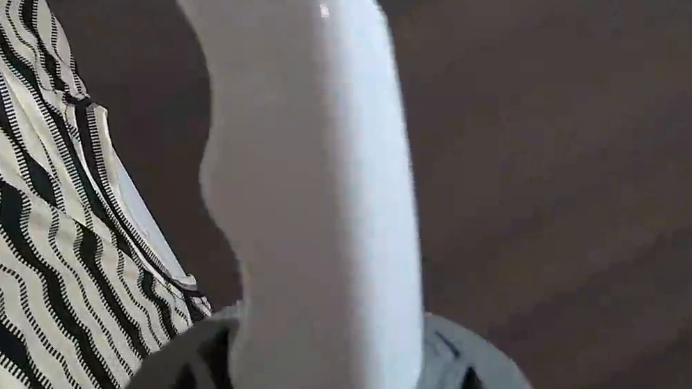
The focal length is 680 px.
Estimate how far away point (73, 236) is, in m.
0.35
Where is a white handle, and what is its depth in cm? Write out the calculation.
Pixel: (307, 185)
Endpoints: (206, 146), (403, 116)
Size in the image = sqrt((403 - 206)^2 + (146 - 116)^2) = 199 px
Actual size: about 2.5 cm
Distance = focal length * actual size / size in the image = 680 * 2.5 / 199 = 8.5 cm
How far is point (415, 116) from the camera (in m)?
1.13
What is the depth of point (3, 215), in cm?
30.0
